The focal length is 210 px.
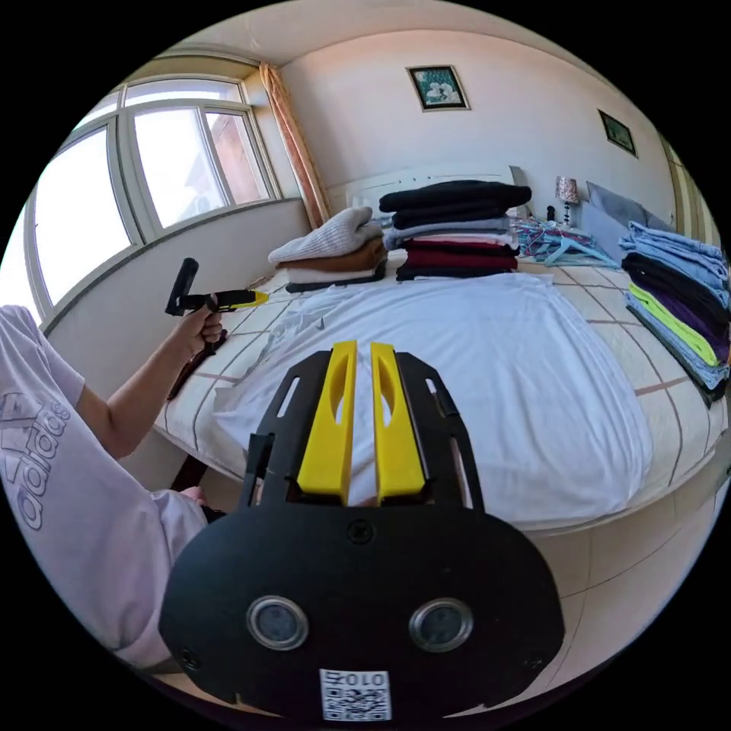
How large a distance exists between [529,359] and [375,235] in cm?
63.3

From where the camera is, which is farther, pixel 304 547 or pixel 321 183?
pixel 321 183

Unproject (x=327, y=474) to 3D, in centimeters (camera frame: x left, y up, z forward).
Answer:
(1.2, -3.1, 6.2)

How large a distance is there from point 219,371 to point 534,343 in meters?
0.639

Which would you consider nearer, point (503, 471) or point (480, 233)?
point (503, 471)

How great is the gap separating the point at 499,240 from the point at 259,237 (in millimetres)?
1480

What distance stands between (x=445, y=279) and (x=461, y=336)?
27.8 centimetres

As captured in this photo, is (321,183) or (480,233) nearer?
(480,233)

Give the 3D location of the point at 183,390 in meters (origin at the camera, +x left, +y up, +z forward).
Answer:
(0.475, -0.044, 0.438)

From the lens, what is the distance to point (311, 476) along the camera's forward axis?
6.1 cm

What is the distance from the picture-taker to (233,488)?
0.856 m

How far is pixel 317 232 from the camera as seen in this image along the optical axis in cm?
55.8

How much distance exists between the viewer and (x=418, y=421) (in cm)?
7.8

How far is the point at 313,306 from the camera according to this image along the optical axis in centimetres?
54.0

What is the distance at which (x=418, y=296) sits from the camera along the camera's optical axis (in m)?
0.471

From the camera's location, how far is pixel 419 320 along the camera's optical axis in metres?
0.388

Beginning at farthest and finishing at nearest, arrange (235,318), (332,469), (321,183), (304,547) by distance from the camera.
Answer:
1. (321,183)
2. (235,318)
3. (332,469)
4. (304,547)

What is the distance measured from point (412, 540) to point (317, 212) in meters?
2.201

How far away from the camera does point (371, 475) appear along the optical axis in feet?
0.714

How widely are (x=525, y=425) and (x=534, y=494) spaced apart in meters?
0.079

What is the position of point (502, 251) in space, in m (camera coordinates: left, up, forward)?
(-0.337, 0.299, 0.411)

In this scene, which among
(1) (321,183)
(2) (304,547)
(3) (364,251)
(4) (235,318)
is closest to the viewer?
(2) (304,547)

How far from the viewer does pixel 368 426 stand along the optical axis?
0.829ft
